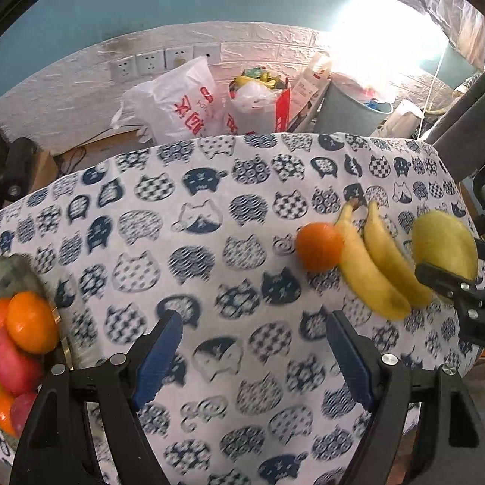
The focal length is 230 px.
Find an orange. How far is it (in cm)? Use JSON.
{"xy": [318, 247], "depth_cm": 20.0}
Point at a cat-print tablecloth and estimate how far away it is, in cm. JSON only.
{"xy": [199, 232], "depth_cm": 21.6}
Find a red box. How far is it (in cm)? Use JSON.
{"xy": [279, 112], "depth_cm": 53.8}
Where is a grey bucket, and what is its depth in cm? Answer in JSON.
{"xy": [348, 107], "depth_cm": 56.1}
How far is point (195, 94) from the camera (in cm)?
50.7
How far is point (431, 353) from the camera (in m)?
0.201
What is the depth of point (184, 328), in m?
0.180
